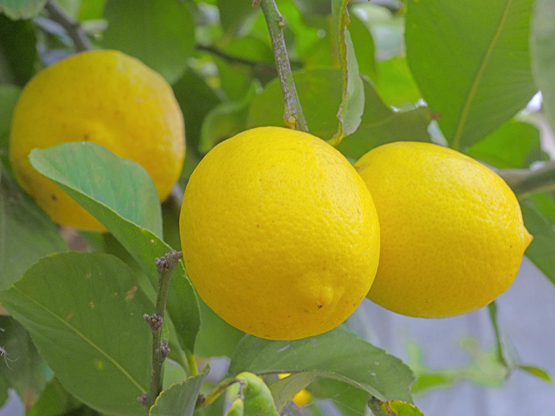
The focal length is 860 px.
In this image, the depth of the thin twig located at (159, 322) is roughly 11.1 inches.
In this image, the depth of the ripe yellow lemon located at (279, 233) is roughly 10.5 inches.
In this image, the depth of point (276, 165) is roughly 10.7 inches.
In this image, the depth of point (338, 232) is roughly 10.6 inches.
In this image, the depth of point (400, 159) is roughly 12.2 inches.
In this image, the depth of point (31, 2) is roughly 14.2 inches.
